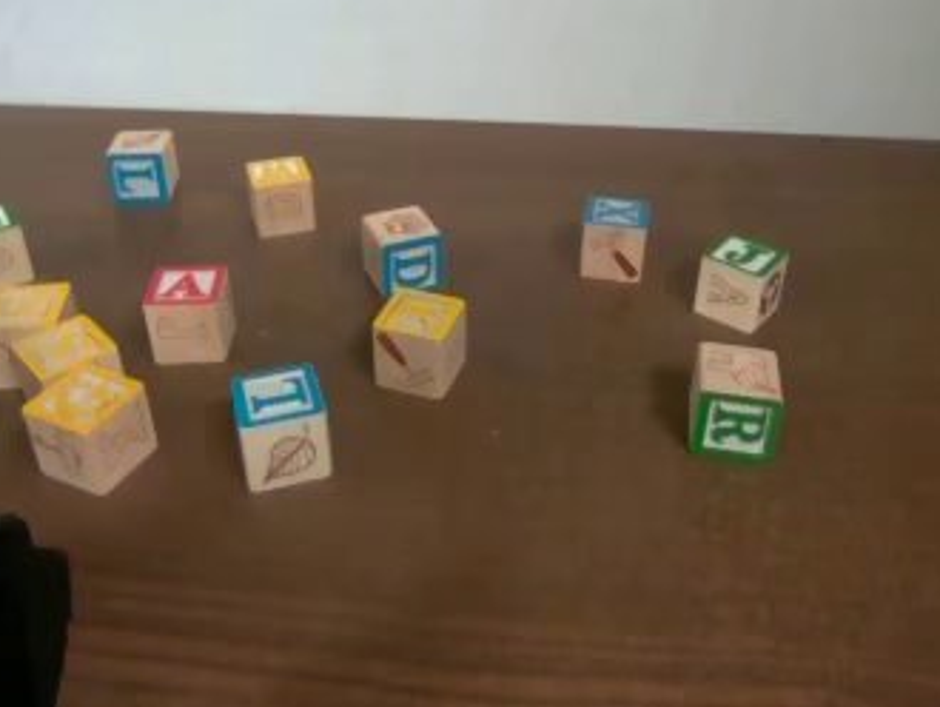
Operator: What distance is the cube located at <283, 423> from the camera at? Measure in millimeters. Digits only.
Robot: 321
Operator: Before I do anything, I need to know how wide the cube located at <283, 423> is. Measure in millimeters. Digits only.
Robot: 29
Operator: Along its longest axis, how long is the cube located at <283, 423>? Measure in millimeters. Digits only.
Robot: 42
